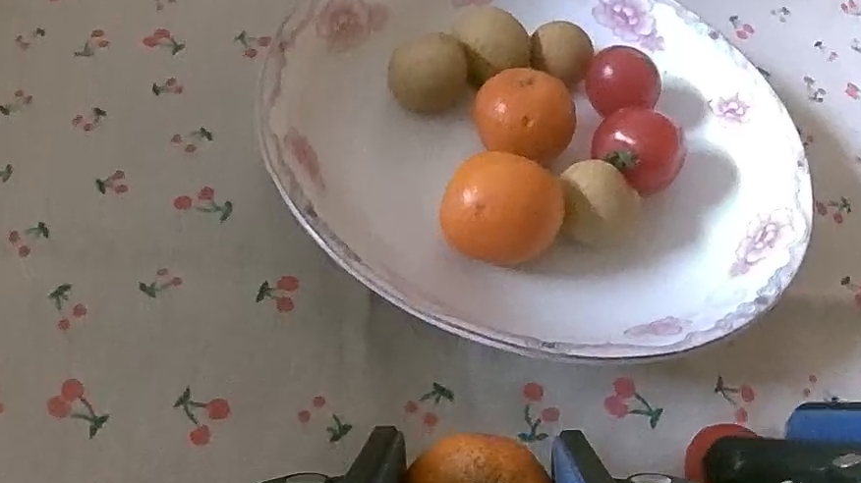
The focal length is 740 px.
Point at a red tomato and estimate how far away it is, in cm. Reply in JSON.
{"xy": [635, 139], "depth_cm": 22.8}
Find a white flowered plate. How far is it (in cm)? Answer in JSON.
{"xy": [363, 171], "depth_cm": 22.7}
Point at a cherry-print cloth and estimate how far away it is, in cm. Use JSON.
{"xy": [13, 277], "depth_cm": 19.0}
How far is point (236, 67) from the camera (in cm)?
25.7
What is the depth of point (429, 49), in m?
0.24
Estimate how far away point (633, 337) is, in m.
0.20
